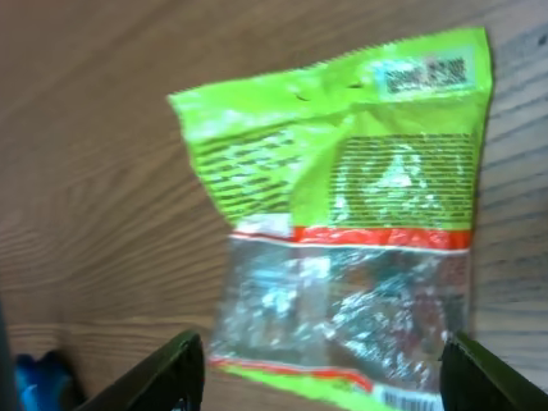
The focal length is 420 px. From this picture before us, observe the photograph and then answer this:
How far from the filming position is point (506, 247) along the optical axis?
0.556 feet

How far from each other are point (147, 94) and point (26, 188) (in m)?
0.21

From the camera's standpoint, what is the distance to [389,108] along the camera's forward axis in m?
0.17

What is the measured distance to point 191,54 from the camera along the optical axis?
0.27 meters

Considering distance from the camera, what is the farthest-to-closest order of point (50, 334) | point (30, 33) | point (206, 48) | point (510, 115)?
point (50, 334), point (30, 33), point (206, 48), point (510, 115)

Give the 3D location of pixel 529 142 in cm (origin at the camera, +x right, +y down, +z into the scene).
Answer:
(10.4, -2.6, 15.8)

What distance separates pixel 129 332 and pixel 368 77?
293 millimetres

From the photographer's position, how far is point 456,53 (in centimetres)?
16.5

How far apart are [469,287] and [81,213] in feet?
1.07

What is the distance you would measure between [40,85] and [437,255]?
0.38 m

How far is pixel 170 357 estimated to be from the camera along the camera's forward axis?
81 mm

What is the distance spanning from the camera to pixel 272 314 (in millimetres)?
207

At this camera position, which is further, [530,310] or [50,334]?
[50,334]

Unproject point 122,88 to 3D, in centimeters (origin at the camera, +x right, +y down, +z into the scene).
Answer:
(-11.1, -8.6, 31.8)

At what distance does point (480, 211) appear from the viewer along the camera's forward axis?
0.571 feet

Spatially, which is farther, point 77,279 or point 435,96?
point 77,279

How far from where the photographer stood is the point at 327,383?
0.20 metres
